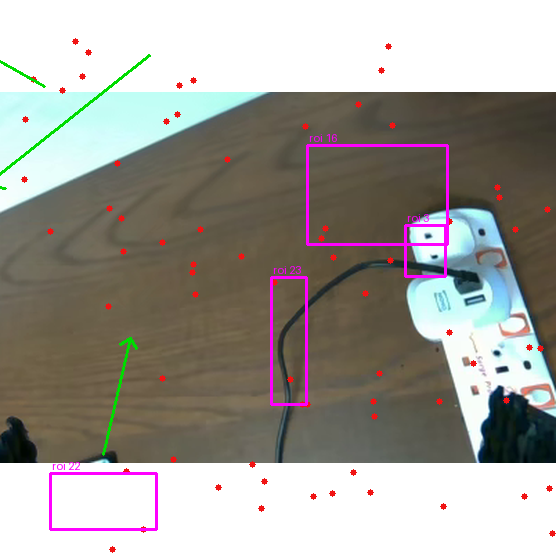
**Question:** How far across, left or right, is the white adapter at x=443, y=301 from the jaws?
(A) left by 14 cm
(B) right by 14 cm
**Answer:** (B) right by 14 cm

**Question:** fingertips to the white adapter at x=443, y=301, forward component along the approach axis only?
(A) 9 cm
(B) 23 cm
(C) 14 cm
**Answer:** (B) 23 cm

